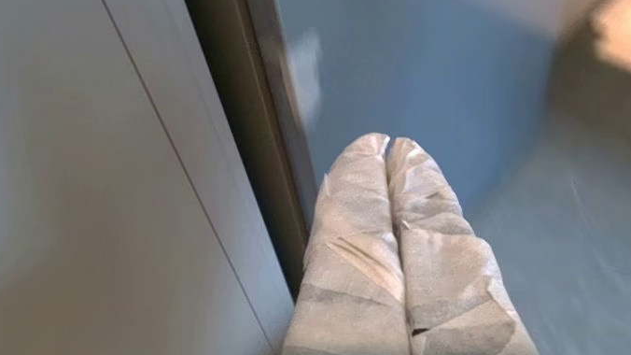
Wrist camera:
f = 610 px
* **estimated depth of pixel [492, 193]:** 1.23 m.
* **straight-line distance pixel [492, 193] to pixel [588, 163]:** 0.21 m.
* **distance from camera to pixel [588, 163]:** 1.25 m.
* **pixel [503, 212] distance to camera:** 1.20 m.
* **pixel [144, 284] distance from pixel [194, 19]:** 0.30 m.
